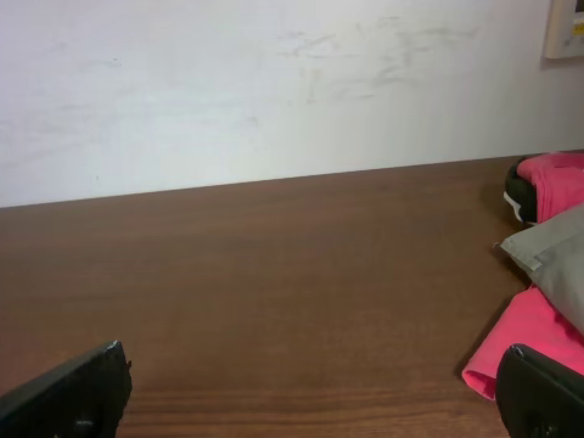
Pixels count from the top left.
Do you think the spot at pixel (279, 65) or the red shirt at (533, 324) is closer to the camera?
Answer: red shirt at (533, 324)
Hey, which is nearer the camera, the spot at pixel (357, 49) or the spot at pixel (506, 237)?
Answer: spot at pixel (506, 237)
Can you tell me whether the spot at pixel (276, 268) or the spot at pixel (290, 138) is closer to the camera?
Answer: spot at pixel (276, 268)
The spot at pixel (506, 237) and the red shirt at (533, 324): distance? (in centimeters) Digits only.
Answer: 13.6
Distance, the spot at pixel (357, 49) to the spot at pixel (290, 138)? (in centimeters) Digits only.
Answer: 16.1
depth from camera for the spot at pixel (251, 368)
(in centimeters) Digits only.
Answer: 31.3
